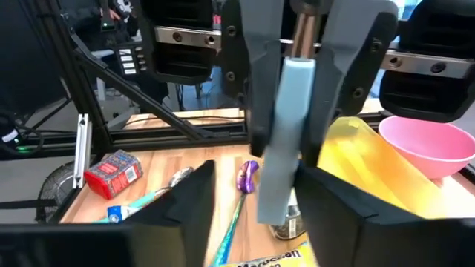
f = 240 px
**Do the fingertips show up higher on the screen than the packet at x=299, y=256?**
Yep.

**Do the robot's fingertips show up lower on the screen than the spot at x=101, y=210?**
Nope.

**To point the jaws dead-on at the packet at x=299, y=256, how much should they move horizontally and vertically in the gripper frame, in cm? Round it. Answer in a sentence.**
Shift it 7cm to the right and 19cm down.

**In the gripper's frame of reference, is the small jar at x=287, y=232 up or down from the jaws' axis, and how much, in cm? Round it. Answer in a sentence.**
Go 20cm down.

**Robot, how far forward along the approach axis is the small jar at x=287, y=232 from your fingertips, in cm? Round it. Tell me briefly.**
About 17cm.

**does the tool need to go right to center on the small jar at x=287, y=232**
Yep

